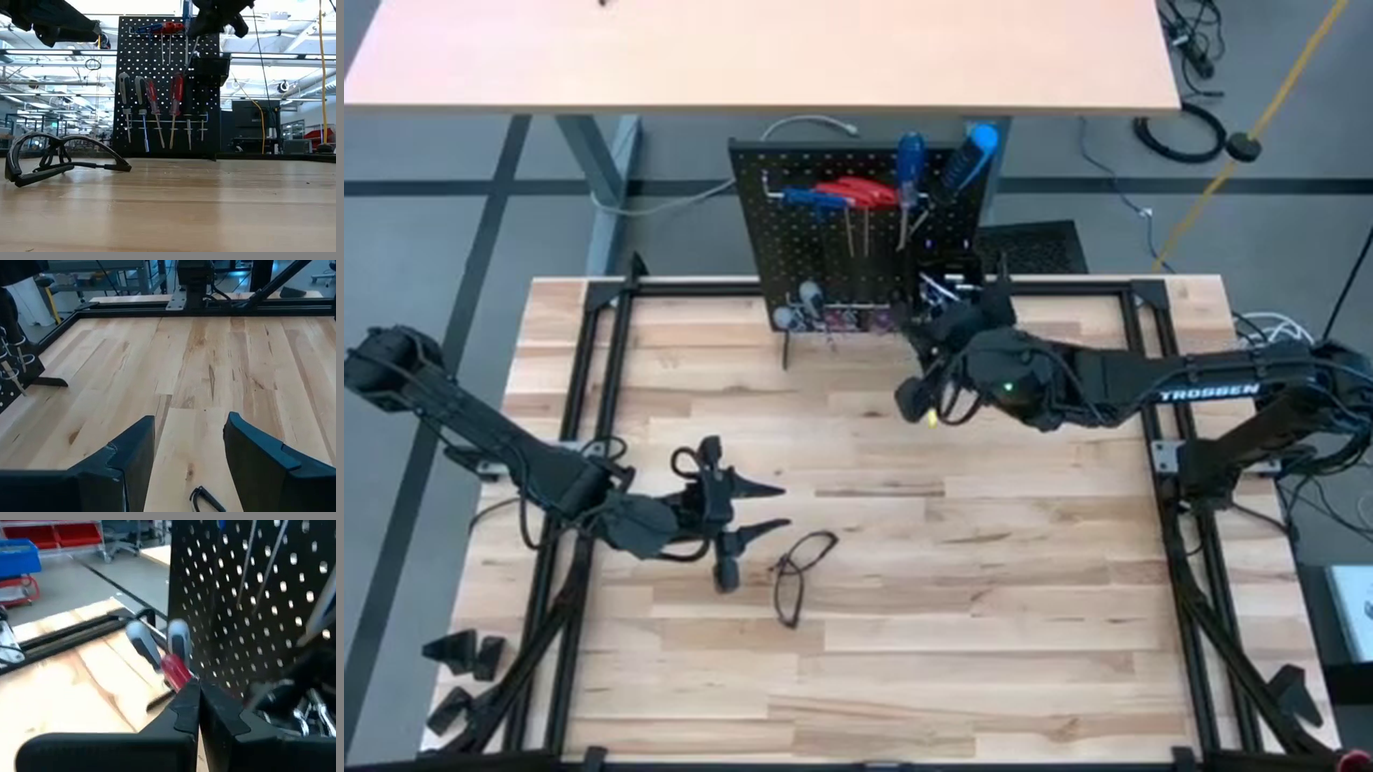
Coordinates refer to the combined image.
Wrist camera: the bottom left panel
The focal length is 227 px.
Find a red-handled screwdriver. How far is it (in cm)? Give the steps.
Pixel: (176, 670)
Edges: (165, 678), (184, 665)
Span in pixels = √((184 - 165)² + (678 - 665)²) = 23 px
True span ≈ 2.6 cm
Depth = focal length · true span / span in pixels = 227 · 2.6 / 23 = 25.7 cm
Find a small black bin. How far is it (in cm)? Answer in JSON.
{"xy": [316, 705], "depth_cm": 18.6}
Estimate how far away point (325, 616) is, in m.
0.19
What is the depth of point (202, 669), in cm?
33.3
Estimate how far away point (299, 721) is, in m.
0.18
